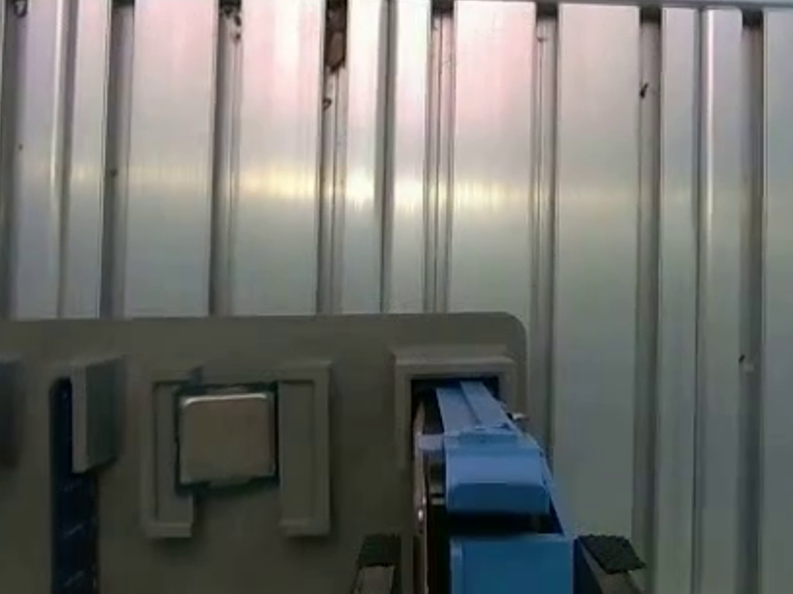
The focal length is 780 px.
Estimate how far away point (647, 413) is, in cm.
29.0
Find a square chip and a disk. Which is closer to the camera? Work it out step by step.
Square chip: pixel (226, 439), depth: about 26.7 cm
Disk: pixel (503, 579), depth: about 12.6 cm
Compare the depths: 12.6 < 26.7
Closer to the camera: disk
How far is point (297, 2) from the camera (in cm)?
29.0
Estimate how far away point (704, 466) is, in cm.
28.9
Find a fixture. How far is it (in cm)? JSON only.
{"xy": [14, 359], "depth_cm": 27.3}
